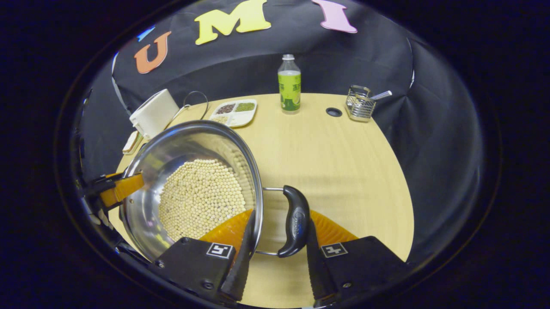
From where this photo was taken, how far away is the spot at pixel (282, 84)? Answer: About 33.6 cm
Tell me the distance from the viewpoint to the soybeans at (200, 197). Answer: About 19.2 cm
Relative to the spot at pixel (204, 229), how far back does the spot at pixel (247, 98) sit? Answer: About 36.0 cm
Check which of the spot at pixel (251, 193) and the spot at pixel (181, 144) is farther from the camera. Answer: The spot at pixel (181, 144)
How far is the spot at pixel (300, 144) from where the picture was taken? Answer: About 34.4 cm
